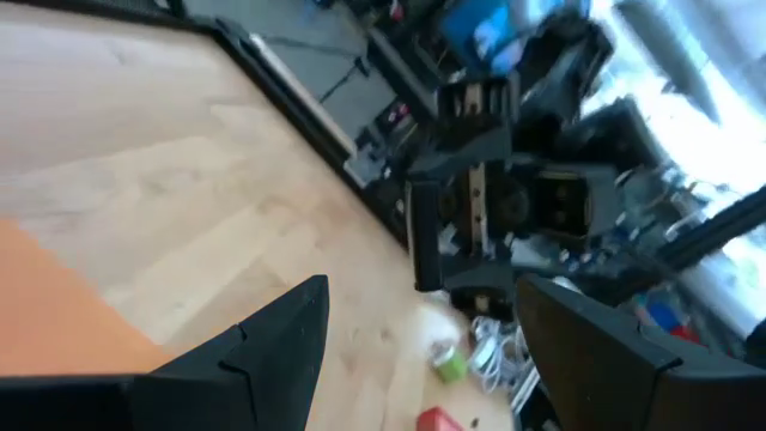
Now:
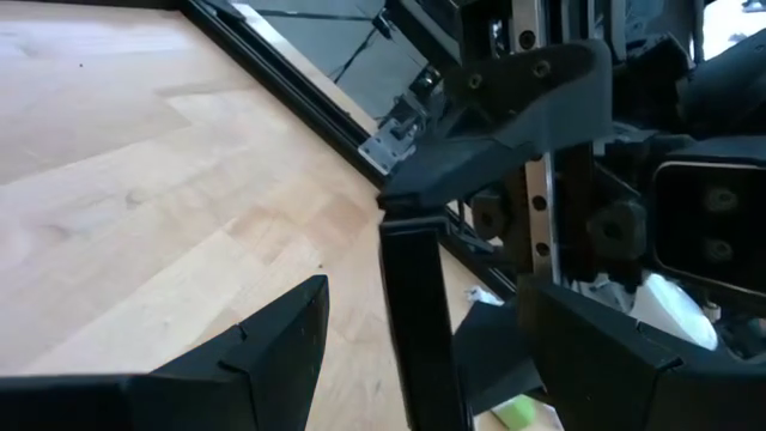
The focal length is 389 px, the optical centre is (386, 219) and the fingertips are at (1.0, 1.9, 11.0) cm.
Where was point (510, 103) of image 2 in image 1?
[464, 138]
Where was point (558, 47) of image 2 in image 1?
[487, 114]
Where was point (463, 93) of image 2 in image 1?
[440, 131]
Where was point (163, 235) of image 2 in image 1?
[215, 203]
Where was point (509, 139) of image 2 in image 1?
[464, 155]
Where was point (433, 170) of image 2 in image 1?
[429, 164]
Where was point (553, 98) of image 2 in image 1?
[485, 137]
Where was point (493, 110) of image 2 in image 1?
[455, 140]
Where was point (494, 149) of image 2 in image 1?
[457, 158]
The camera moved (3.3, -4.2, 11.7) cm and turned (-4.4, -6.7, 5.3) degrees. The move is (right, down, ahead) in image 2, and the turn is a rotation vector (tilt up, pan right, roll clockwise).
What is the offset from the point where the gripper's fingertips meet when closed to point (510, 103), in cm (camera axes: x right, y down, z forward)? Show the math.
Same point in image 1: (464, 138)
Lens distortion: small, but the parallax is too slight for a reliable depth
Depth by eye ~ 12.8 cm
Right of the camera = (x - centre x) * depth / focal length = (510 - 386) * 12.8 / 389 = 4.1 cm
Down from the camera = (y - centre y) * depth / focal length = (103 - 219) * 12.8 / 389 = -3.8 cm
From the fingertips = (right, down, depth) - fingertips = (4.1, -3.8, 12.8) - (1.0, 1.9, 11.0) = (3.1, -5.7, 1.8) cm
If I closed now, would that point be between the fingertips? no
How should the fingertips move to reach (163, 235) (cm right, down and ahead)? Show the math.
Same point in image 1: (215, 203)
Lens distortion: small
Without the rotation = (215, 203) rotated by (4.4, 6.7, -5.3) degrees = (264, 188)
Shift in x = 264 - 163 = 101 px
Pixels from centre = 264 - 386 = -122 px
Depth = (focal length * move right - pixels from centre * move ahead) / shift = (389 * 3.3 - (-122) * 11.7) / 101 = (1283.7 - (-1427.4)) / 101 = 2711.1 / 101 = 26.8 cm
Right of the camera = (x - centre x) * depth / focal length = (163 - 386) * 26.8 / 389 = -15.4 cm
Down from the camera = (y - centre y) * depth / focal length = (235 - 219) * 26.8 / 389 = 1.1 cm
From the fingertips = (right, down, depth) - fingertips = (-15.4, 1.1, 26.8) - (1.0, 1.9, 11.0) = (-16.4, -0.8, 15.8) cm
If I closed now, would that point be between the fingertips? no
